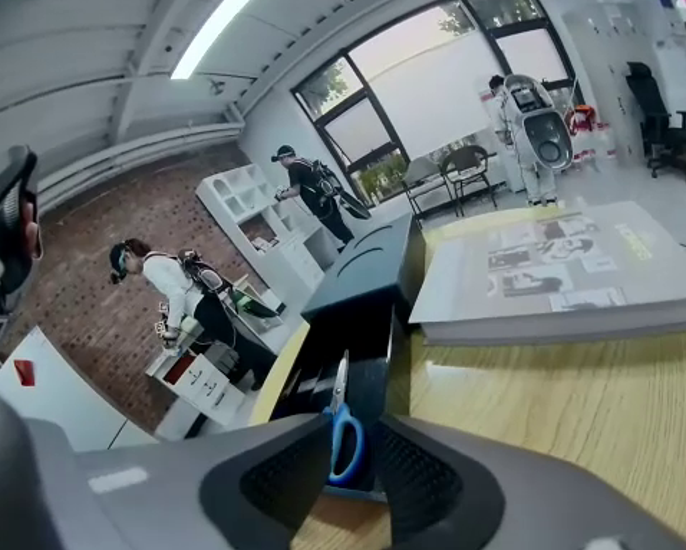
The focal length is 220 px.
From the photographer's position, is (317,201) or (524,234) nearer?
(524,234)

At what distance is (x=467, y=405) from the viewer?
0.437ft

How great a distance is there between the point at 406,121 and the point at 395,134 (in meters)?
0.23

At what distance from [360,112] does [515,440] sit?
3464mm

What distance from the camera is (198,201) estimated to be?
2377 mm

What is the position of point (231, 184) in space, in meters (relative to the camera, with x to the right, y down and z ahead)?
(-1.399, -1.166, 2.539)

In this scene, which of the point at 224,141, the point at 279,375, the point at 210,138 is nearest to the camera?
the point at 279,375

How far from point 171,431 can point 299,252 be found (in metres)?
2.32

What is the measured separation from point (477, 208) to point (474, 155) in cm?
60.8

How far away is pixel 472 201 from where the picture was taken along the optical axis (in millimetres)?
2378

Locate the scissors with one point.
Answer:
[343,425]

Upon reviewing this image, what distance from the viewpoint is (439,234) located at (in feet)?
1.34

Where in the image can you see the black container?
[356, 335]

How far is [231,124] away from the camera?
253.2 centimetres

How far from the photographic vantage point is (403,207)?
294.3 cm

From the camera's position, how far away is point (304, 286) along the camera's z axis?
2.64 meters

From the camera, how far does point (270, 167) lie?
125.91 inches

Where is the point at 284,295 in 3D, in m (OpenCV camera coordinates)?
(-0.786, 0.260, 2.860)

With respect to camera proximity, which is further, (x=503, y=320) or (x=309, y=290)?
(x=309, y=290)
